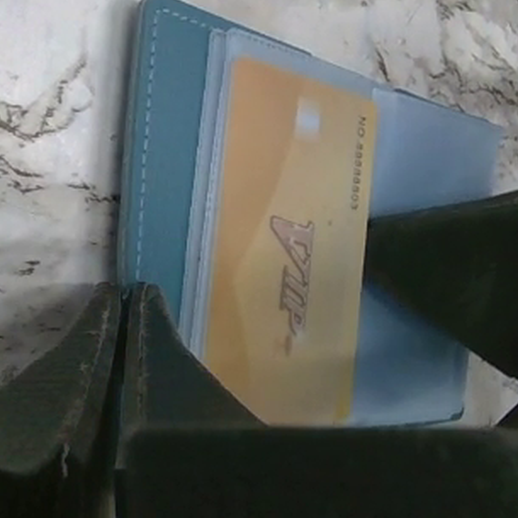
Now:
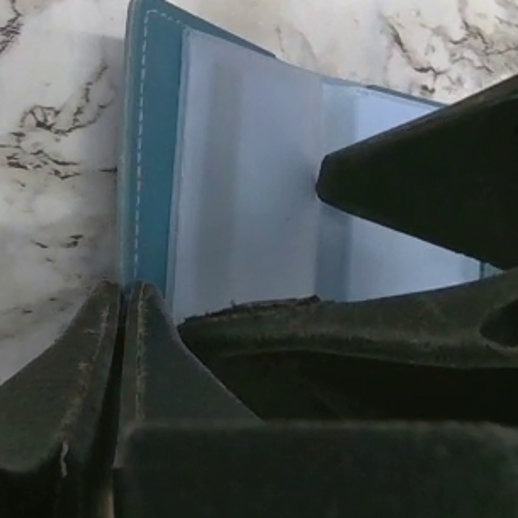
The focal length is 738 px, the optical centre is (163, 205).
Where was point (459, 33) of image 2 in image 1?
[438, 67]
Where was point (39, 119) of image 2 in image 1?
[2, 119]
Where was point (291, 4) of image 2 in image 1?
[285, 15]
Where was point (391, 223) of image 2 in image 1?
moved
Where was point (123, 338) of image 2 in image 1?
on the gripper
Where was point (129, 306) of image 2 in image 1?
on the gripper
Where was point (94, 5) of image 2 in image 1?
out of view
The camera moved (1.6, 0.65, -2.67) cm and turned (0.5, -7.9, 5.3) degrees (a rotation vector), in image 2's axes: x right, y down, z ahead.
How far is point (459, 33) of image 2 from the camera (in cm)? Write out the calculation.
Same point in image 1: (438, 67)
Lens distortion: small
With the camera's turn undone = (438, 67) rotated by (-0.5, 7.9, -5.3) degrees = (545, 34)
Parallax in x = 545 - 459 = 86 px
Pixels from centre = 545 - 163 = 382 px
Depth = (focal length * move right - pixels from centre * move ahead) / parallax = (738 * 1.6 - 382 * (-2.67)) / 86 = (1180.8 - (-1019.94)) / 86 = 2200.74 / 86 = 25.6 cm
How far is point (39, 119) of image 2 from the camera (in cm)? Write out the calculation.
Same point in image 1: (2, 119)
Lens distortion: small
With the camera's turn undone = (2, 119) rotated by (-0.5, 7.9, -5.3) degrees = (99, 137)
Parallax in x = 99 - 39 = 60 px
Pixels from centre = 99 - 163 = -64 px
Depth = (focal length * move right - pixels from centre * move ahead) / parallax = (738 * 1.6 - (-64) * (-2.67)) / 60 = (1180.8 - 170.88) / 60 = 1009.92 / 60 = 16.8 cm
